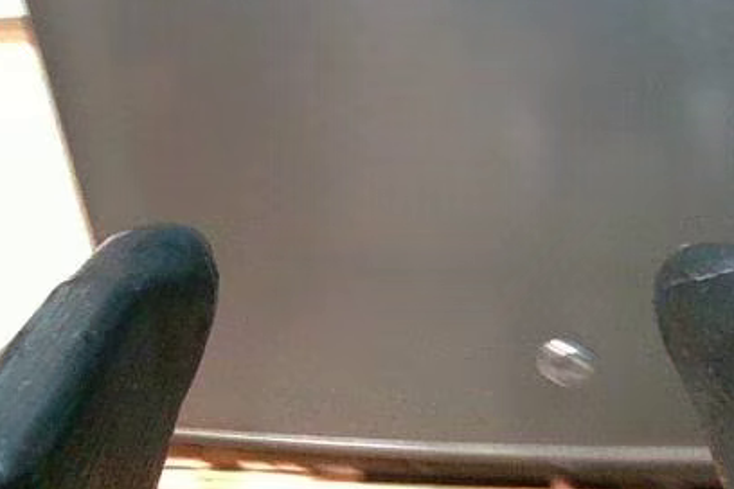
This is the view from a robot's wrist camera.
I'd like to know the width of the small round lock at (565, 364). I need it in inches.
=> 1.0 in
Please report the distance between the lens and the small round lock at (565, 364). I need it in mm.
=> 310 mm
